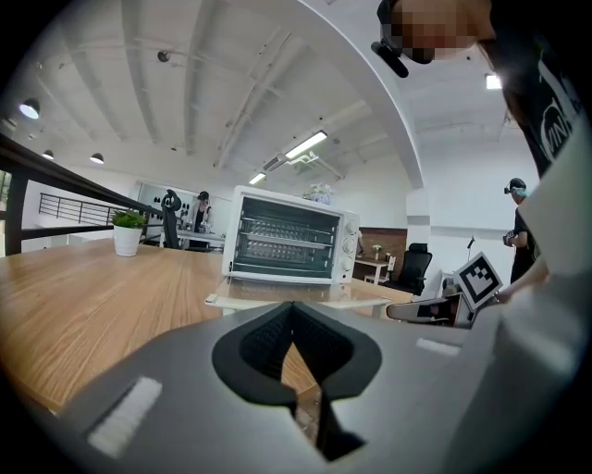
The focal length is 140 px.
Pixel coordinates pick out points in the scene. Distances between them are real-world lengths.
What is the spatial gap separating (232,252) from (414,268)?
276.4 centimetres

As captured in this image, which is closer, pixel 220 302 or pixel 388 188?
pixel 220 302

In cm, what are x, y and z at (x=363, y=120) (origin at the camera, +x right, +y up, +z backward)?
(140.6, 223.5, -211.4)

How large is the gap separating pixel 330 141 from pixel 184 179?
5.42m

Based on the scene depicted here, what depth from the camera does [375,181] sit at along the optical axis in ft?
9.71

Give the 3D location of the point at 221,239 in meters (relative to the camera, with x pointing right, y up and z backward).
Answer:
(-1.104, -0.079, -2.034)

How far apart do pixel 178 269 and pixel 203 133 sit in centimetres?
498.9

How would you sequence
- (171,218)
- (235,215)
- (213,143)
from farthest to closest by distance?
1. (213,143)
2. (171,218)
3. (235,215)

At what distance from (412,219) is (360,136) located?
2.07m

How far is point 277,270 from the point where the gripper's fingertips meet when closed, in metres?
0.34

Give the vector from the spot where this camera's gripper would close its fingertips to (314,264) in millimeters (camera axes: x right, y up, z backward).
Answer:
(70, -52, -366)

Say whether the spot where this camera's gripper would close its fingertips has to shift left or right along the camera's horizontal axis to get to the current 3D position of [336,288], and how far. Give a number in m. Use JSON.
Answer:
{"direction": "right", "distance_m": 0.115}

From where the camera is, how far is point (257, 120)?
276.0cm

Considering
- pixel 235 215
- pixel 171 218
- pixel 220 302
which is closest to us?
pixel 220 302

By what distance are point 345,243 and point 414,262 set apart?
8.057ft

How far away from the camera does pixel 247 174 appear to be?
5715 millimetres

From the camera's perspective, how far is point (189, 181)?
4.61 metres

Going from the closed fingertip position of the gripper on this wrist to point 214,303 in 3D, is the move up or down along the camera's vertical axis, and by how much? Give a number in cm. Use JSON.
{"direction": "down", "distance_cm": 3.3}

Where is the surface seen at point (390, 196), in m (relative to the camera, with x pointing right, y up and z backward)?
(2.160, 0.827, -2.642)

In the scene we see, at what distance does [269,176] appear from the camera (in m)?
5.18

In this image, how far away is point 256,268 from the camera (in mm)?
424

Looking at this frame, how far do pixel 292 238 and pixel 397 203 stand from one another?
312.4 centimetres

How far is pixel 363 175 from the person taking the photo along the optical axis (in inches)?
126.01

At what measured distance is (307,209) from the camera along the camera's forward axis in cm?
42.7

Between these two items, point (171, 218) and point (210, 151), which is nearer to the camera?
point (171, 218)

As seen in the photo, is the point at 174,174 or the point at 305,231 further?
the point at 174,174

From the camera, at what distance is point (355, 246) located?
1.518ft
